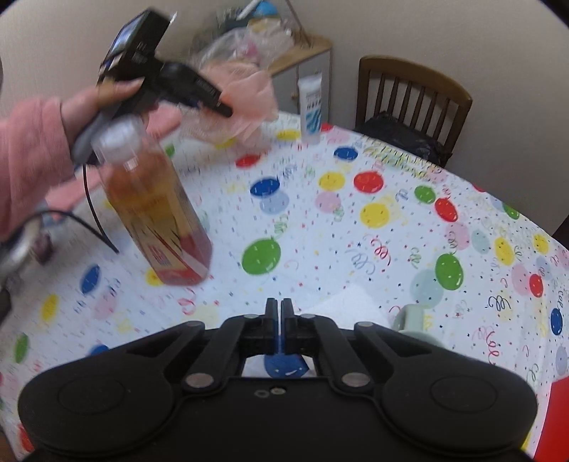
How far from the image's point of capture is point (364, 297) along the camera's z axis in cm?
27.0

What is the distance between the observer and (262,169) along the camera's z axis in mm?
408

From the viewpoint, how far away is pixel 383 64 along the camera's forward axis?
778 mm

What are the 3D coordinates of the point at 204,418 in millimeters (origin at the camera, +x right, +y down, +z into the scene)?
(-15, 36, 44)

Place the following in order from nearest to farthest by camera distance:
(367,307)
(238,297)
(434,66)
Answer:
(367,307), (238,297), (434,66)

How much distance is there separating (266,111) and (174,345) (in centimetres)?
33.9

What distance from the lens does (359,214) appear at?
343 mm

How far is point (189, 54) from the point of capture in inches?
24.30

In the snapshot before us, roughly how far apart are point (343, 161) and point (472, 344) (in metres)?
0.329

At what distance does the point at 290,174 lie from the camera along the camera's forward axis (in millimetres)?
396

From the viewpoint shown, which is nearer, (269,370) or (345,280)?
(269,370)

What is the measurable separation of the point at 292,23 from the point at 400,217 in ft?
3.040

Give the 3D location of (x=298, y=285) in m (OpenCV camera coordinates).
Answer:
(0.021, 0.047, 0.290)

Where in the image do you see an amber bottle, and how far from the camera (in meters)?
(156,213), 0.201 meters

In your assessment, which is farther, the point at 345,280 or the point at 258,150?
the point at 258,150

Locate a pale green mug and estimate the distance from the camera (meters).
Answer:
(412, 320), 0.190 meters

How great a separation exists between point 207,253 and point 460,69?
104.2 cm

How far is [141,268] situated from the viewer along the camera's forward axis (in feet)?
1.027

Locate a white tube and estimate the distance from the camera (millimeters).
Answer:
[312, 106], 377 millimeters

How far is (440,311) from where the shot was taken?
0.256 metres
